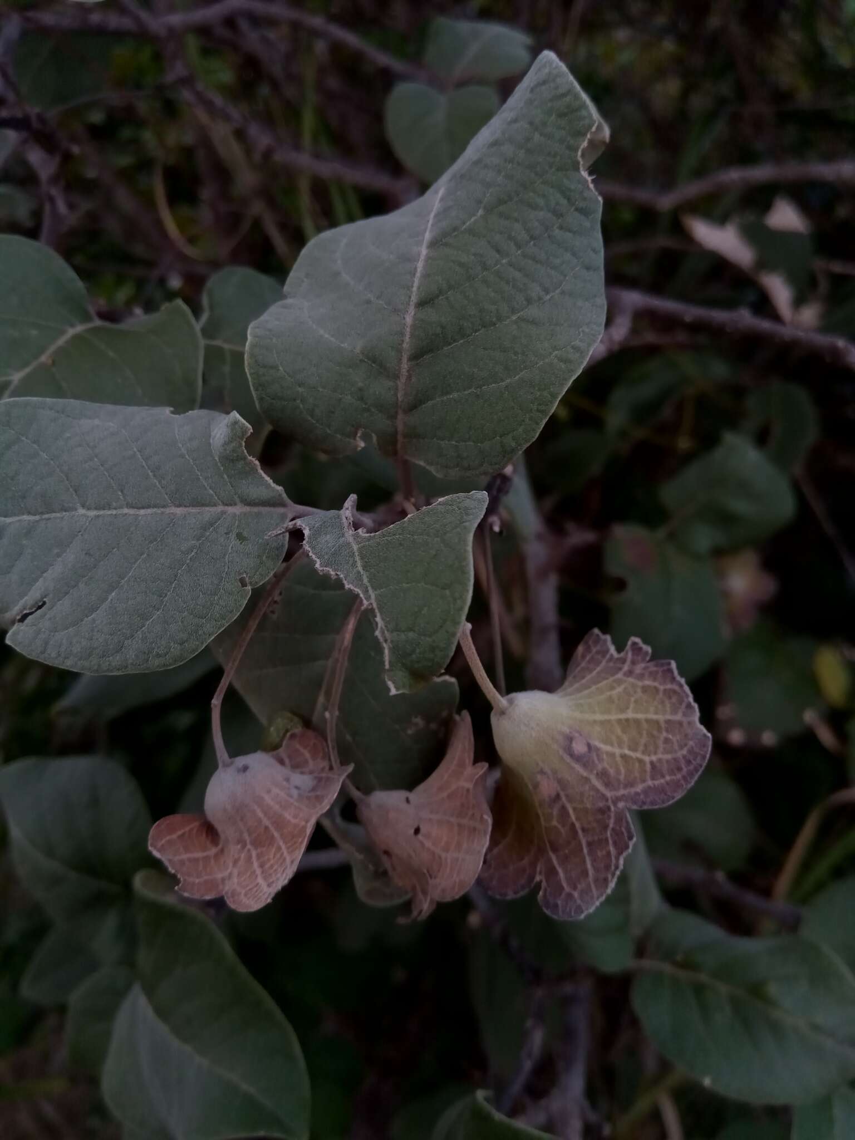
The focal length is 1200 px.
* **depth reading for the leaf located at (448, 299):** 18.0cm
* **the stem located at (239, 653) longest dimension:** 3.5cm
* **the leaf located at (448, 299) width, estimated:** 4.0cm
* **3D dist the leaf located at (448, 299) to the stem located at (239, 653):** 6.3cm
